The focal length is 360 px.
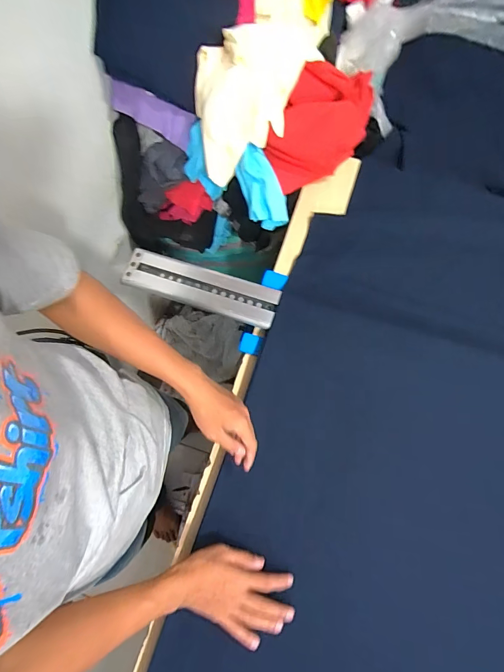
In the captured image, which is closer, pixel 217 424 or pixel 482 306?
pixel 217 424

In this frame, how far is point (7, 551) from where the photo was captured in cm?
27.6

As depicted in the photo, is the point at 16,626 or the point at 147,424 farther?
the point at 147,424

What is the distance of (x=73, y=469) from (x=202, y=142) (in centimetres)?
73.3

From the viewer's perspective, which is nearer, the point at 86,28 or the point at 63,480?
the point at 63,480

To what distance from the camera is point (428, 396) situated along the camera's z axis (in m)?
0.699

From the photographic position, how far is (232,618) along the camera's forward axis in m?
0.558

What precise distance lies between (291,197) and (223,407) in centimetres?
53.2

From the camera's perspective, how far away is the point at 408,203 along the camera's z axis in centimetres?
80.5

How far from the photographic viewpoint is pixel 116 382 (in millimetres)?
509

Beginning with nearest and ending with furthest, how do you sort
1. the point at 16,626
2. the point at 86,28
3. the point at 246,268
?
the point at 16,626 < the point at 86,28 < the point at 246,268

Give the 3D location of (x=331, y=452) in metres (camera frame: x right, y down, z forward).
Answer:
(0.155, 0.229, 0.709)

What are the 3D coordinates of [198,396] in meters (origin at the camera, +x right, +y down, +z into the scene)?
(-0.083, 0.094, 0.556)

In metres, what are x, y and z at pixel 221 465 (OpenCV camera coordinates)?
(-0.058, 0.247, 0.688)

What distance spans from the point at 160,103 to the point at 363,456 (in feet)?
2.786

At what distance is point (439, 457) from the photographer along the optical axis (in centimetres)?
67.5

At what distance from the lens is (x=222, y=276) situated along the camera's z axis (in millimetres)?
764

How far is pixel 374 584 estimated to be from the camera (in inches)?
24.91

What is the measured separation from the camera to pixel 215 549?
59.0 centimetres

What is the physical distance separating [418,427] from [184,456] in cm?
94.1

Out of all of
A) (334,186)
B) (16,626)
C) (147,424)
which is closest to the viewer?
(16,626)

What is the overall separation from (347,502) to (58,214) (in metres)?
0.818

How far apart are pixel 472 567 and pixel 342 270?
22.64 inches
